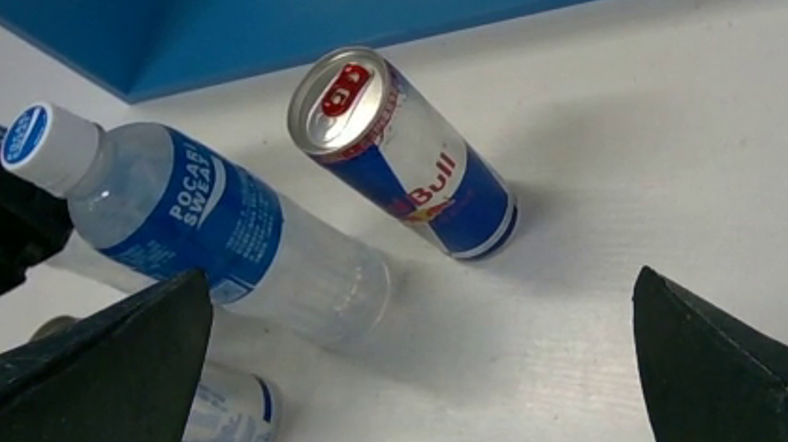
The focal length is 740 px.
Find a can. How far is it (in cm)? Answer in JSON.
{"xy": [360, 119], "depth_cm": 30.0}
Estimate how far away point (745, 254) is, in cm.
33.4
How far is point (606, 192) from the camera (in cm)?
38.0
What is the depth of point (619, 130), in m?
0.391
